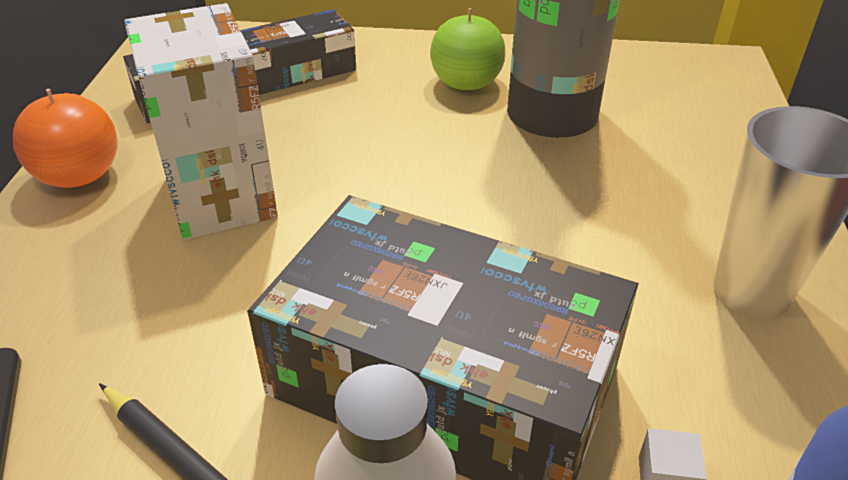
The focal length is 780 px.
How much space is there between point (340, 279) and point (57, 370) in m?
0.18

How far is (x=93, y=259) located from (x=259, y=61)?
8.88 inches

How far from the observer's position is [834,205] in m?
0.41

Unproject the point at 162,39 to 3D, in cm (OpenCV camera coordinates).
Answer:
(-16.0, -12.3, 47.6)

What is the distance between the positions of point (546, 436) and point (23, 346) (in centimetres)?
31.1

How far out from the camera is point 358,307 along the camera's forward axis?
1.269ft

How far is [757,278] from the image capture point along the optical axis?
1.488 ft

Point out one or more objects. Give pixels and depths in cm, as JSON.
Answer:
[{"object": "cup", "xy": [782, 208], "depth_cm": 41.4}, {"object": "box", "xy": [453, 327], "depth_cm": 37.7}]

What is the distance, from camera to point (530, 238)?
1.738ft

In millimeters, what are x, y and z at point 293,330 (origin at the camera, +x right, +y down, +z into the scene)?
(-63, 44, 378)

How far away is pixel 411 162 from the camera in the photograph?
0.59 m

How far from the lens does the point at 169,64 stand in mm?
453

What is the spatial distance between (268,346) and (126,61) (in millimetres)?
344

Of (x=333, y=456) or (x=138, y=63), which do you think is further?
(x=138, y=63)

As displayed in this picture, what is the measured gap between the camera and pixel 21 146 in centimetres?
53.2

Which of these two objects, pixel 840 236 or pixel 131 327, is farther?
pixel 840 236

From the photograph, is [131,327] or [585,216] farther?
[585,216]

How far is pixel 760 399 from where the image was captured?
1.410ft
